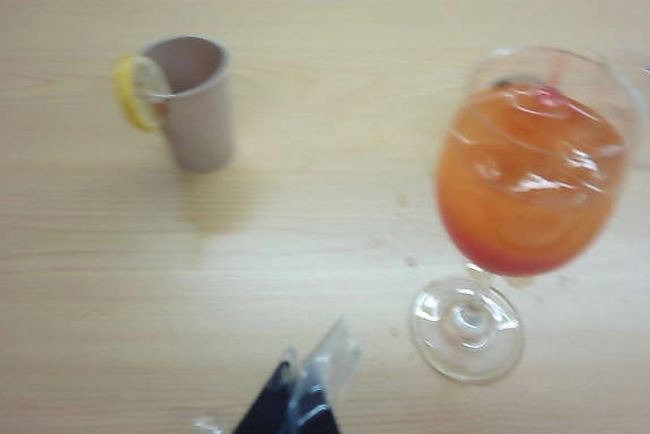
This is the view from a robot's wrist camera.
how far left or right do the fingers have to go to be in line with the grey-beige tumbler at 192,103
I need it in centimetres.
left: 10.5 centimetres
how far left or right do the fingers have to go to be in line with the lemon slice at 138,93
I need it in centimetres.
left: 13.4 centimetres
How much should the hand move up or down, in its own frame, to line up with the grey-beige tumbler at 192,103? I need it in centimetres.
down: 5.5 centimetres
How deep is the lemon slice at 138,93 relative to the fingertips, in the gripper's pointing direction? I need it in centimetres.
approximately 26.8 centimetres
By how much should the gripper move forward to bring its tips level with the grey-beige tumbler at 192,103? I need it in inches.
approximately 11.3 inches
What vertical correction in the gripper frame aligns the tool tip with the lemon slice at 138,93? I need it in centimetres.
down: 4.0 centimetres
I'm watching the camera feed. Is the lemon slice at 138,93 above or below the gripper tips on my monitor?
above
